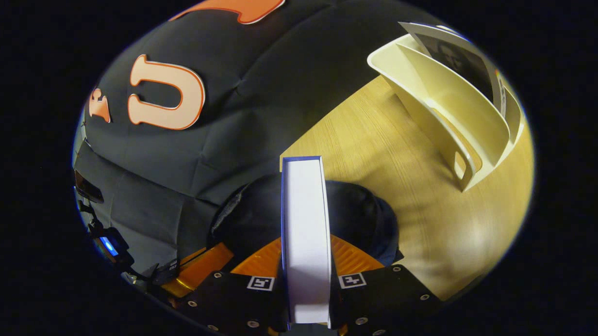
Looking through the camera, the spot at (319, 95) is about 425 millimeters away.
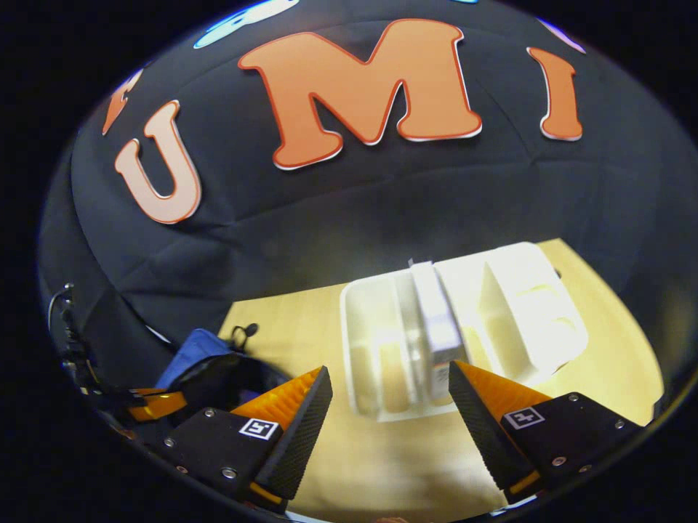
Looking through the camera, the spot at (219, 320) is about 704 millimeters away.
